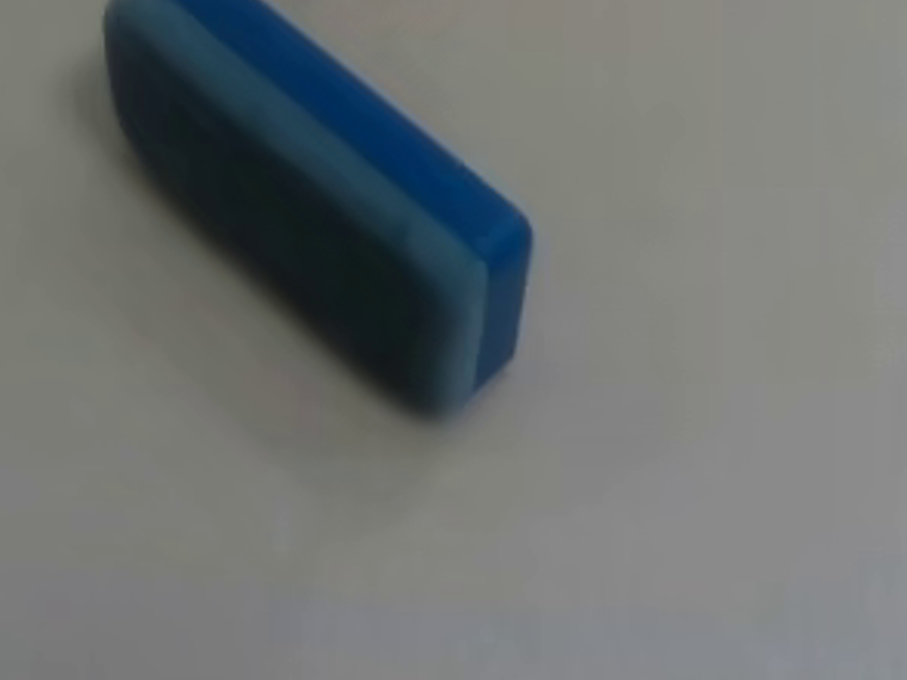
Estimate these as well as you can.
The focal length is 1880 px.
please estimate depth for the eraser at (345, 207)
It's roughly 37.6 cm from the lens.
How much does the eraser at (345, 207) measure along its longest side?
My estimate is 11.3 cm.
